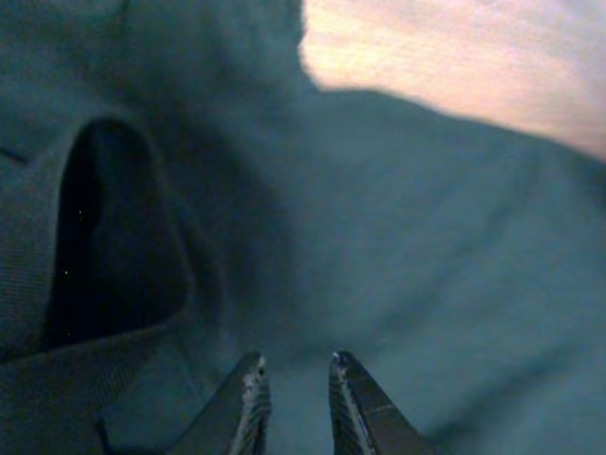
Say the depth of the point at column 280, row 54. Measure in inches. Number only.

9.2

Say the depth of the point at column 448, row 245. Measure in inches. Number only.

9.1

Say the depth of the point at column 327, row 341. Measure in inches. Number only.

7.6

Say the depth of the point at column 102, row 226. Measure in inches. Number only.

6.7

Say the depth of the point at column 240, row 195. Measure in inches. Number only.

7.8

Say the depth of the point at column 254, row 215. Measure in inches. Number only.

7.8

